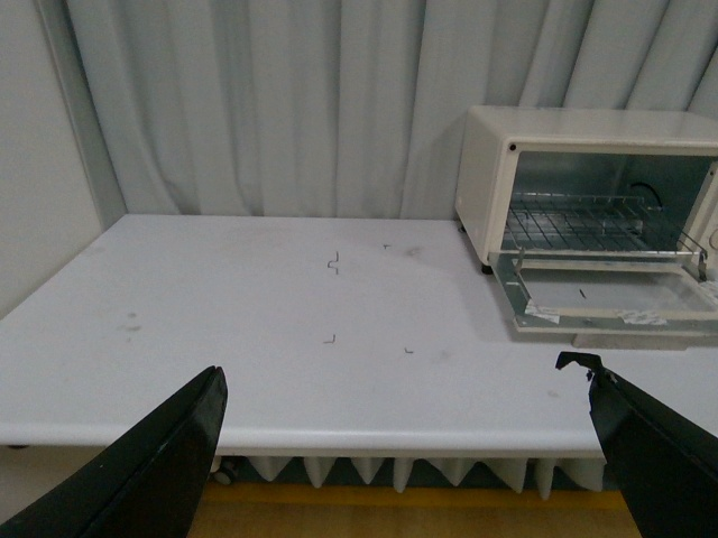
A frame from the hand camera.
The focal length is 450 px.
How much distance separates the camera from the spot at pixel (205, 70)? Report lengths in centimetres. -> Around 67.7 centimeters.
Estimate the camera's range to the spot at pixel (245, 303). Report lengths in centimetres. -> That's 57.9 centimeters.
what is the distance from camera to the spot at pixel (258, 63) minus the distance to the spot at pixel (321, 423)
Report lengths in centimetres. -> Around 26.2 centimeters, I think.
What's the depth of the spot at pixel (186, 415) in this frame? Report lengths in centimetres. -> Looks like 8.2 centimeters.
Tell me the distance from the camera to the spot at pixel (114, 161). Report lengths in centimetres. -> Roughly 75.4 centimeters from the viewpoint.
